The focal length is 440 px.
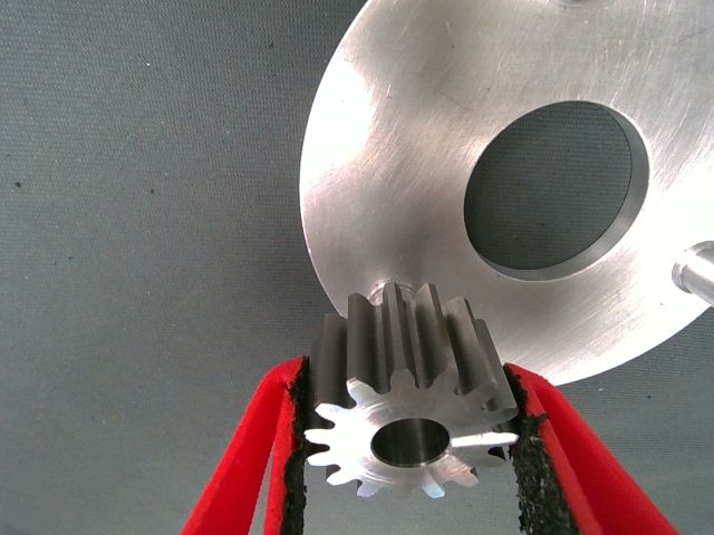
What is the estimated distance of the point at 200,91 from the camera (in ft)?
0.34

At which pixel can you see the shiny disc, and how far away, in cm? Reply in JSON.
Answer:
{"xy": [423, 167], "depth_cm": 10.9}

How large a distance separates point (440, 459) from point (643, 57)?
10.2 cm

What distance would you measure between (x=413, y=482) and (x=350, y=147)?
0.08 metres

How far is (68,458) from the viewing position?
0.16 m

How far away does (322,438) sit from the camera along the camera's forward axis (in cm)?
8.2

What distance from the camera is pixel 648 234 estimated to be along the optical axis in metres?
0.12

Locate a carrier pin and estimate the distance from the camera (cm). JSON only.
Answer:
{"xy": [389, 293], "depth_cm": 9.2}

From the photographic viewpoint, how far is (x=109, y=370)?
14.0cm

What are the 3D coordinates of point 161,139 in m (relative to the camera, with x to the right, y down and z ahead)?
(-0.051, -0.033, 0.107)

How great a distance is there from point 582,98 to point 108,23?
0.363ft

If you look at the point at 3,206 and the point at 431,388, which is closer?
the point at 431,388

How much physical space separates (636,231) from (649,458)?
0.366 ft

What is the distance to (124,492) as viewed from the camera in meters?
0.17

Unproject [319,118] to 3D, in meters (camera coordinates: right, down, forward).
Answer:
(-0.011, -0.036, 0.102)

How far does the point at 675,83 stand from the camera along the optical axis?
0.340 ft

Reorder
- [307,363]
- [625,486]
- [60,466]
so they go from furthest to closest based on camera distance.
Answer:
[60,466]
[307,363]
[625,486]

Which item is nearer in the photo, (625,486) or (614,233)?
(625,486)

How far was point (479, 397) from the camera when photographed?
0.251ft
